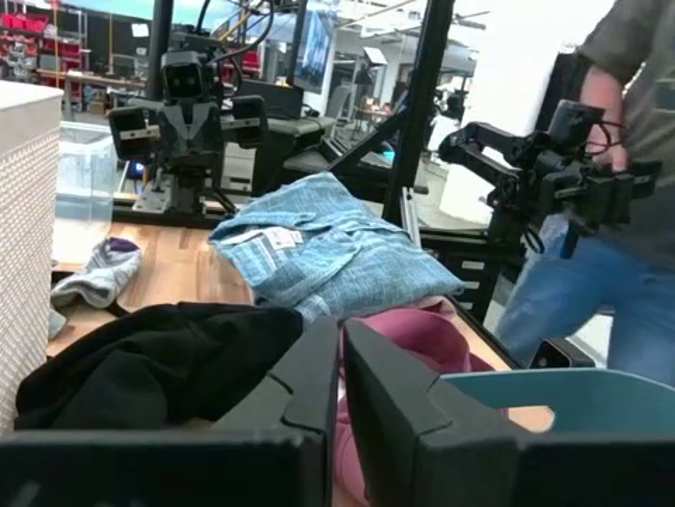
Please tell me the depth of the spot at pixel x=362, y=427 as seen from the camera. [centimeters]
Approx. 8.8 centimeters.

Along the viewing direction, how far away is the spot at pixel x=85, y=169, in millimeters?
Approx. 563 millimeters.

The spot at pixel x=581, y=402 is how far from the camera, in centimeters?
Approx. 28.9 centimeters.

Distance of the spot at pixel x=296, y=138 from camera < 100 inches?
Yes.

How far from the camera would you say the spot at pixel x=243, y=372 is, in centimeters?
Approx. 36.0 centimeters.

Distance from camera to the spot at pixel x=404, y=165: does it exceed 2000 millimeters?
No.

